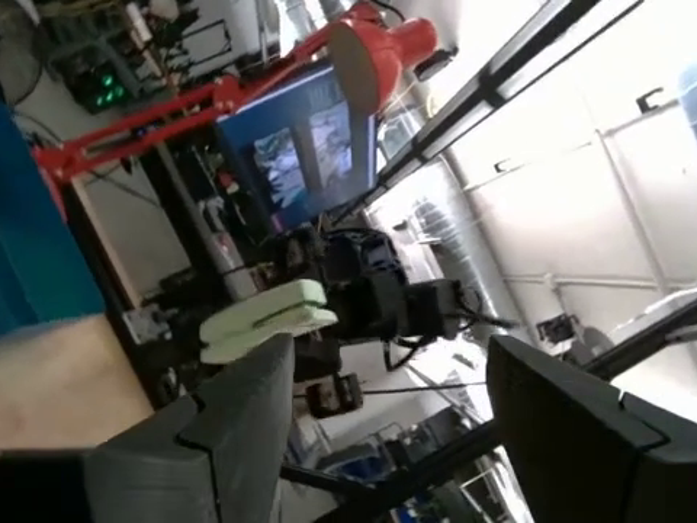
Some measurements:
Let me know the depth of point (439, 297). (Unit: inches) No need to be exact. approx. 19 inches
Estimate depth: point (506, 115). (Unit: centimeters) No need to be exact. approx. 356 centimeters
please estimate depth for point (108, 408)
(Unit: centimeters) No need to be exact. approx. 56 centimeters
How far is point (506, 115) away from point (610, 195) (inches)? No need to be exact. approx. 40 inches
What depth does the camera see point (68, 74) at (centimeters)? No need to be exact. approx. 382 centimeters
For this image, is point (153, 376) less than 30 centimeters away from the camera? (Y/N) N
